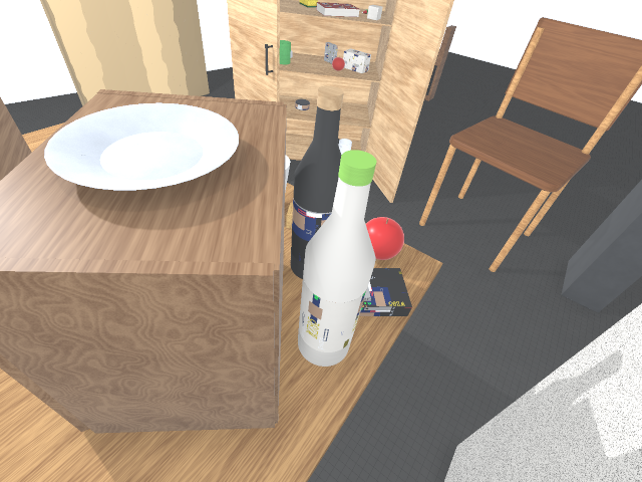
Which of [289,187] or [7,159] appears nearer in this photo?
[7,159]

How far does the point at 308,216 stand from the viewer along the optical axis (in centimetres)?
46.9

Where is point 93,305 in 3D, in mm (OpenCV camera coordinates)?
(-146, 42, 214)

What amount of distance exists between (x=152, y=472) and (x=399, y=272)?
16.62 inches

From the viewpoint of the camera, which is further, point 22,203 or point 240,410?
point 240,410

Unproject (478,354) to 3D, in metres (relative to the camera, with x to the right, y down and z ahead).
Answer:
(0.555, 0.400, 1.168)

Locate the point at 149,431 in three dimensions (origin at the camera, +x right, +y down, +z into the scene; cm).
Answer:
(-19.7, 21.9, 38.4)

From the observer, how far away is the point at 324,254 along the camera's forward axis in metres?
0.327

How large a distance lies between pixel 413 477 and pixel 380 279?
679 mm

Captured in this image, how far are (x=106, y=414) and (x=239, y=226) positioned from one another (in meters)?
0.271

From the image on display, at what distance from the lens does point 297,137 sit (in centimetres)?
218.1

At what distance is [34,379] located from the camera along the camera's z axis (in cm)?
27.9

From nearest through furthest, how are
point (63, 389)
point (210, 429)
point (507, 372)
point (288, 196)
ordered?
1. point (63, 389)
2. point (210, 429)
3. point (288, 196)
4. point (507, 372)

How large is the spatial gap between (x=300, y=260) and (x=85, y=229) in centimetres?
34.6

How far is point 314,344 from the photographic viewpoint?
0.426 meters

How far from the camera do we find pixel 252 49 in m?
1.459

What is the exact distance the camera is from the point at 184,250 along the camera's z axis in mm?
211

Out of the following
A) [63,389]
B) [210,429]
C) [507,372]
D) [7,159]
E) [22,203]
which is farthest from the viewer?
[507,372]

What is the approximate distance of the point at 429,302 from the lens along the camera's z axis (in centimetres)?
131.2

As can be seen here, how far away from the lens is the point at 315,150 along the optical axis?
421 mm

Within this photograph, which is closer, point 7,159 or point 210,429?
point 7,159

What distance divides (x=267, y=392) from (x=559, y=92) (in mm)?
1616

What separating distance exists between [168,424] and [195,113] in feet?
1.094
